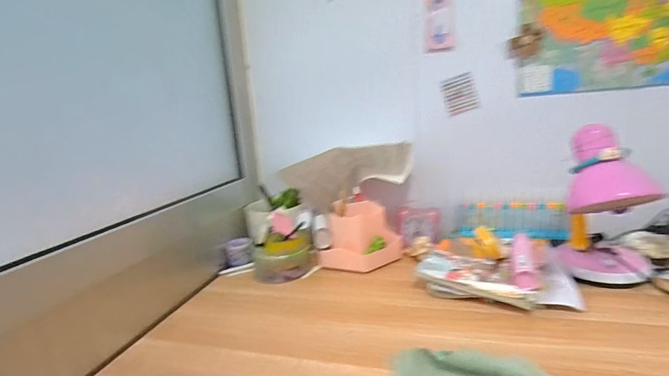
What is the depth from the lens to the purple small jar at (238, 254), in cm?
82.3
